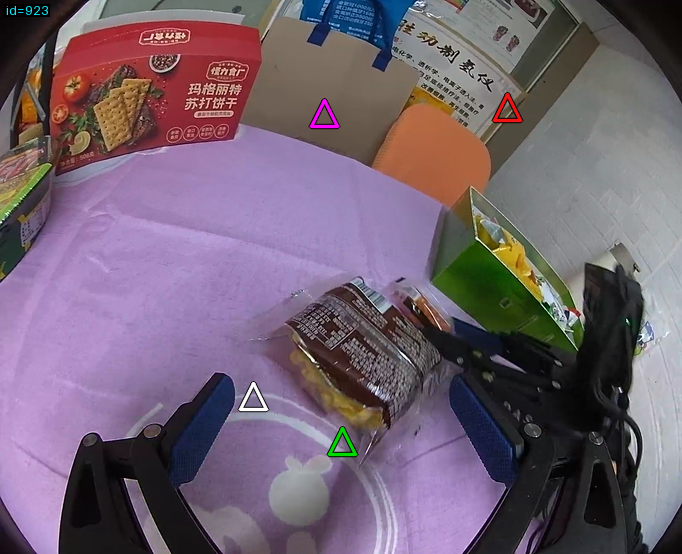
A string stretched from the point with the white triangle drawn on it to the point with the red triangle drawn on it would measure one hundred twenty centimetres.
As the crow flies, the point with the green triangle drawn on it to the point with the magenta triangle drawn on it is seventy-one centimetres.
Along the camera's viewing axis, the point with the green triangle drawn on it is thirteen centimetres out.
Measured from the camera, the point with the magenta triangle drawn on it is fifty-six centimetres away.
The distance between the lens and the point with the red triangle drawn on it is sixty-seven centimetres.
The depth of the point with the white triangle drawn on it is twelve centimetres.
